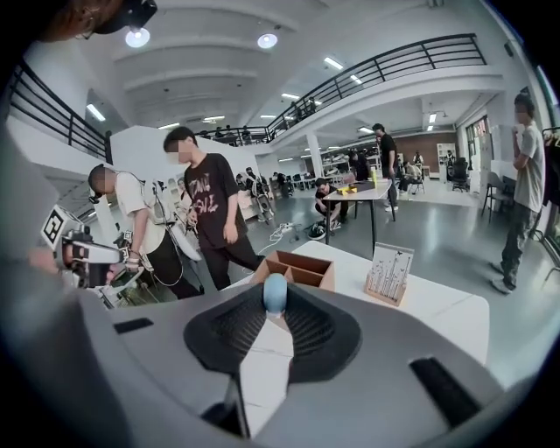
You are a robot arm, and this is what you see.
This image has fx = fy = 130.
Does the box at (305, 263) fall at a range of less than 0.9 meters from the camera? yes
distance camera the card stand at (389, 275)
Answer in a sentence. It's about 0.25 meters away.
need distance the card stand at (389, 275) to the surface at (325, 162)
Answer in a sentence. They're about 4.58 meters apart.
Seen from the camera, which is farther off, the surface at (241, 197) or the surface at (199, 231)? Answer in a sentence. The surface at (241, 197), it's more distant.
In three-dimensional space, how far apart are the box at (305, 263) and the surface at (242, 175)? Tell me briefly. Around 4.03 meters, point to point.
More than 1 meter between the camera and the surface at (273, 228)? yes
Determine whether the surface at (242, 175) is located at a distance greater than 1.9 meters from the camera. yes
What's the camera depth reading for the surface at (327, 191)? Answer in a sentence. The camera is 2.12 meters from the surface at (327, 191).
